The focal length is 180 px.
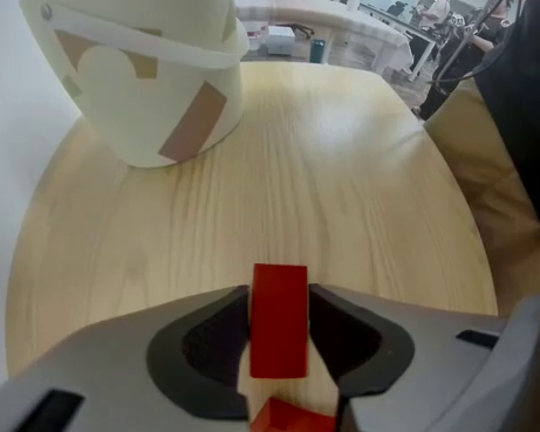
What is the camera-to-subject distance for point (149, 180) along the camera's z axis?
0.16 m

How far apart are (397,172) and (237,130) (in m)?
0.19

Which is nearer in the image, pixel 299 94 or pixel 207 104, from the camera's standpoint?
pixel 207 104

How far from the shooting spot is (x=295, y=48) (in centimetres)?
188.4

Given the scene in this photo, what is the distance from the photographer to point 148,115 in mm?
115

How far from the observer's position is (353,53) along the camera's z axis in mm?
2017

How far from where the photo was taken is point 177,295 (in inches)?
4.81

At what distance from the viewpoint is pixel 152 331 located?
1.92 inches

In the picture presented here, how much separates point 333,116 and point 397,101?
0.519 ft

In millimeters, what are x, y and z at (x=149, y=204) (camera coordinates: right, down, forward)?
(-115, -9, 152)

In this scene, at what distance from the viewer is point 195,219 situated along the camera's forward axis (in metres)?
0.15

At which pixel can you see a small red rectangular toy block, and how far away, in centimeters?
(279, 326), 8.7 centimeters

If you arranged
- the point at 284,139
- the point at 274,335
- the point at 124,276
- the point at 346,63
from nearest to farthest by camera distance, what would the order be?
the point at 274,335 < the point at 124,276 < the point at 284,139 < the point at 346,63

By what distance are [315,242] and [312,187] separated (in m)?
0.05

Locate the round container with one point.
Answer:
(149, 52)

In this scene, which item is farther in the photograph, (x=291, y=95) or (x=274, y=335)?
(x=291, y=95)

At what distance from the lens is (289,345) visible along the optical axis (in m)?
0.08

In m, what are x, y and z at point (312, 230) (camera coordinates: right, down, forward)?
(0.034, 0.012, 0.142)

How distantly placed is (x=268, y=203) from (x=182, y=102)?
0.373 feet
